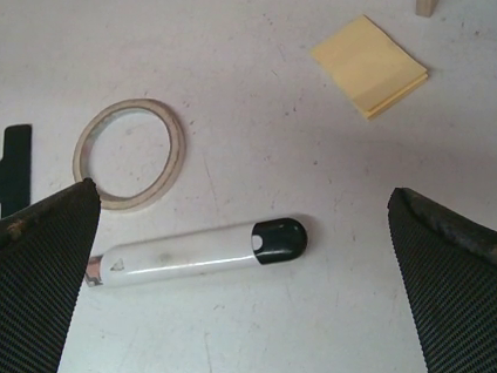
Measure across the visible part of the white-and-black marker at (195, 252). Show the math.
True size ≈ 2.7 cm
Opposite edges: (192, 233), (199, 274)
Apparent size = √((199 - 192)² + (274 - 233)²) = 42 px
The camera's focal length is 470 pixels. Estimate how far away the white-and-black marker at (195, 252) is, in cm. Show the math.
Depth = focal length · true size / apparent size = 470 · 2.7 / 42 = 30.2 cm
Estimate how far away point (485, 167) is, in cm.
29.2
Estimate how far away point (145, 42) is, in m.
0.410
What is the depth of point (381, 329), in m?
0.274
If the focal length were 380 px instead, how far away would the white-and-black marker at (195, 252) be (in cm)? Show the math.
Depth = focal length · true size / apparent size = 380 · 2.7 / 42 = 24.4 cm
